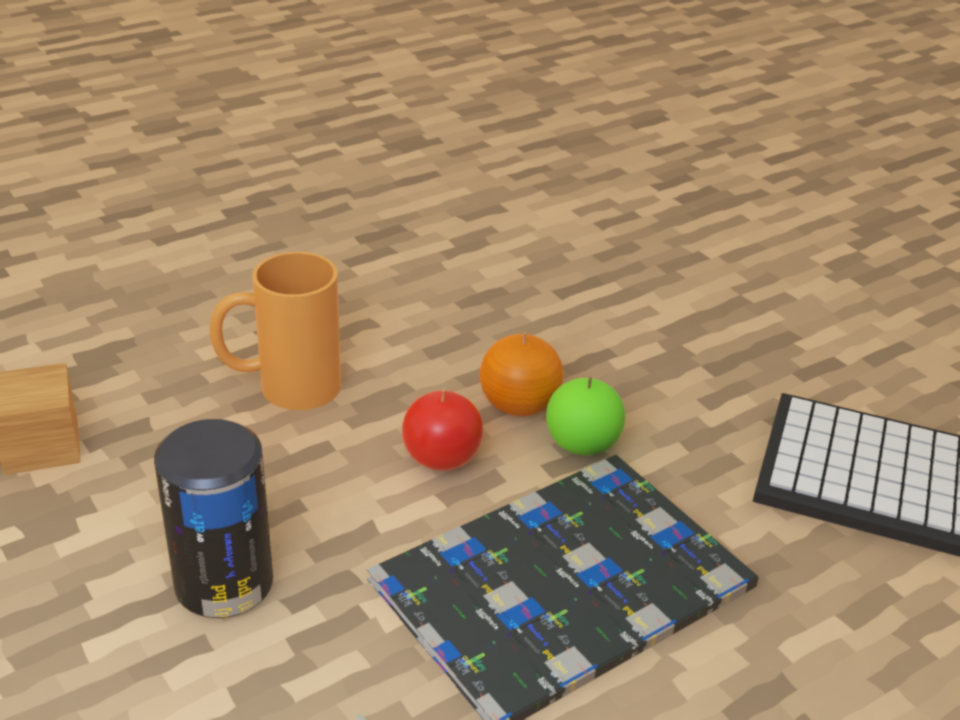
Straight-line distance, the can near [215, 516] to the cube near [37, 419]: 8.7 inches.
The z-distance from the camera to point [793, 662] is 31.2 inches.
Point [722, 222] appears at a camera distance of 49.4 inches.
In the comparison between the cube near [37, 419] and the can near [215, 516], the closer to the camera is the can.
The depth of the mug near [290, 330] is 36.8 inches.
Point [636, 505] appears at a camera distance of 35.1 inches.
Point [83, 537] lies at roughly 33.8 inches from the camera.
